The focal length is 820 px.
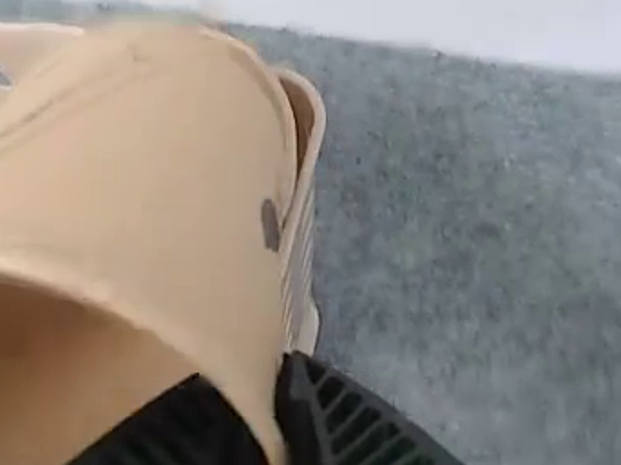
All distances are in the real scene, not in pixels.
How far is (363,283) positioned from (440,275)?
0.035 metres

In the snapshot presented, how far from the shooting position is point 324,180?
1.304 ft

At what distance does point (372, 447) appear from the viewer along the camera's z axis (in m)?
0.109

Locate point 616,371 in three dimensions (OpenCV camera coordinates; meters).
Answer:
(0.129, 0.059, 0.348)

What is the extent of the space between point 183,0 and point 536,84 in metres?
0.185

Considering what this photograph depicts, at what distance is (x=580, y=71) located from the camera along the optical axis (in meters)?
0.410

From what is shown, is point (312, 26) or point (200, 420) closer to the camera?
point (200, 420)

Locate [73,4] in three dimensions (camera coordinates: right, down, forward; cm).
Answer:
(-12.9, -12.5, 45.0)

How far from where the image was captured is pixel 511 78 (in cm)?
41.2

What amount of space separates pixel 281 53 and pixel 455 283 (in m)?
0.153

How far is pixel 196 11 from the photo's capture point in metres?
0.433

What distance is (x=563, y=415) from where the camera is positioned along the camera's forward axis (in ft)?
1.117

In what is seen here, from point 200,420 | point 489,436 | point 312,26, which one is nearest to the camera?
point 200,420

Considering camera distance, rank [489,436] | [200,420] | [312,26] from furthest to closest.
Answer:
1. [312,26]
2. [489,436]
3. [200,420]

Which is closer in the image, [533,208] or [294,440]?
[294,440]

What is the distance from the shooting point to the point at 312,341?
13.80 inches

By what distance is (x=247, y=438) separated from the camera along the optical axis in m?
0.119

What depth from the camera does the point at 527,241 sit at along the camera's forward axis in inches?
14.78

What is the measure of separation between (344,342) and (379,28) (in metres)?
0.163

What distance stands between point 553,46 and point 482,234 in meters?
0.101

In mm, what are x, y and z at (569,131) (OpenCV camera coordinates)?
(125, -49, 399)

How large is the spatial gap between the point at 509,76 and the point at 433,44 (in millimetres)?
41
